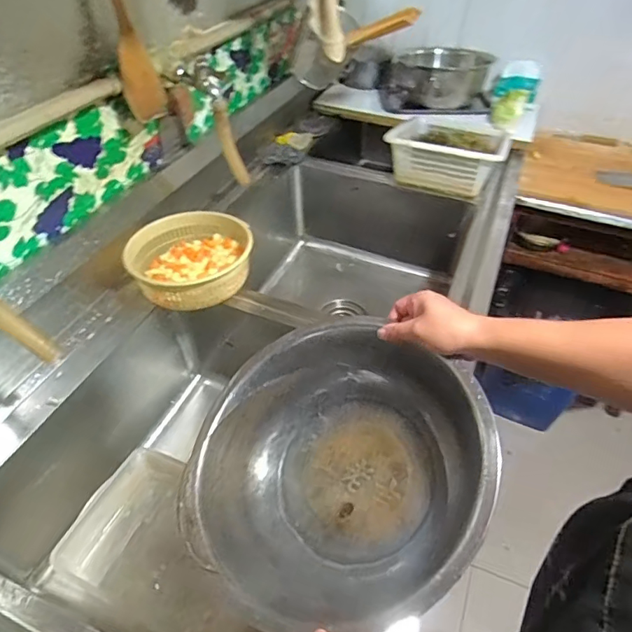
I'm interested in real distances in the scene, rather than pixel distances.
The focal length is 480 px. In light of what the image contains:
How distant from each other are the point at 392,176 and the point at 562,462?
36.40 inches

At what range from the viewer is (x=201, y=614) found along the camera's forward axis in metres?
0.68

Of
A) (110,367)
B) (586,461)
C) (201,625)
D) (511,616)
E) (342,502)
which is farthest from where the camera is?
(586,461)

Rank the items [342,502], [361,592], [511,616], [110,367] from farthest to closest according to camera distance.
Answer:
1. [511,616]
2. [110,367]
3. [342,502]
4. [361,592]

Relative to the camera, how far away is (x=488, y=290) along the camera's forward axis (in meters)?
1.16

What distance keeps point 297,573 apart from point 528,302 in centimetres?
116.2

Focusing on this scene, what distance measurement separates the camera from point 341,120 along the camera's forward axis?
1.33 meters

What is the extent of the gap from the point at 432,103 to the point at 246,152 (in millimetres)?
511

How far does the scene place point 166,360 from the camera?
0.96 metres

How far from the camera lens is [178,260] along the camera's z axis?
0.85 metres

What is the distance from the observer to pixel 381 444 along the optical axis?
1.869 ft

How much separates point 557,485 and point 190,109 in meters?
1.29

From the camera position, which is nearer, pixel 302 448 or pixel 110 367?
pixel 302 448

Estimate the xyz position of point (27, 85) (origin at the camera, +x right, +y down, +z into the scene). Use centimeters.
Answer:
(-37.4, -30.0, 62.7)

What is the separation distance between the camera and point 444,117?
1.23 meters

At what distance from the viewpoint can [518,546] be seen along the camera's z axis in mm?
1248

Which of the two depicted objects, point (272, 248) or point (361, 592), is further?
point (272, 248)

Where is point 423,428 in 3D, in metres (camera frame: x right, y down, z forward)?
(0.128, 0.133, 0.567)

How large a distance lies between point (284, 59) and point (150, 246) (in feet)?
2.23

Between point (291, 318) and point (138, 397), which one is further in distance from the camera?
point (138, 397)

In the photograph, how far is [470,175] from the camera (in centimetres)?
100.9

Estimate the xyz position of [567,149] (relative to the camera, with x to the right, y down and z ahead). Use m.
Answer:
(0.714, -0.474, 1.329)

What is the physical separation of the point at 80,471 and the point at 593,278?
49.91 inches
